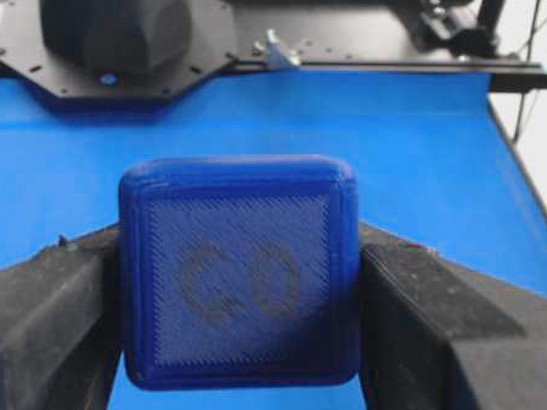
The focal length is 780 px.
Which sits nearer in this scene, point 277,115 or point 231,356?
point 231,356

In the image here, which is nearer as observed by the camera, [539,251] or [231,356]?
[231,356]

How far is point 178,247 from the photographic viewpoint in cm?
13.6

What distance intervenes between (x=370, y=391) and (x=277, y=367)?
1.8cm

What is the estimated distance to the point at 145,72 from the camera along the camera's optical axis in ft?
2.00

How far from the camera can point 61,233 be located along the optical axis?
51.3cm

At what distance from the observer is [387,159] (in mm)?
605

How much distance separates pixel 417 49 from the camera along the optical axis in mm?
725

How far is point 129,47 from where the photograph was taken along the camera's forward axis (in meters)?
0.60

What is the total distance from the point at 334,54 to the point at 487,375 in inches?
24.82

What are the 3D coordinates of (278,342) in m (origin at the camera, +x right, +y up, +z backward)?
(0.001, -0.024, -0.138)

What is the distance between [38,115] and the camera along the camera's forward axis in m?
0.59

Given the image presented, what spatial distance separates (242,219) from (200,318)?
19 mm

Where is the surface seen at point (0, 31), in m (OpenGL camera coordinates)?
(-0.224, 0.143, -0.629)

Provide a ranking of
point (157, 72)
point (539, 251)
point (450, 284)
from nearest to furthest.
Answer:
1. point (450, 284)
2. point (539, 251)
3. point (157, 72)

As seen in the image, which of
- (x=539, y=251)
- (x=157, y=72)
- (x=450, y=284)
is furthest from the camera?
(x=157, y=72)

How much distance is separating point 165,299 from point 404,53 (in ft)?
2.03

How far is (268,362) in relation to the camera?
0.454 feet

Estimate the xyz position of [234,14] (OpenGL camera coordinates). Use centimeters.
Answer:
(-3.7, 18.1, -73.7)

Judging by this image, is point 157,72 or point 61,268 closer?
point 61,268

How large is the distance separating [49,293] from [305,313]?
47 millimetres

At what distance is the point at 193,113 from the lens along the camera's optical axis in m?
0.61
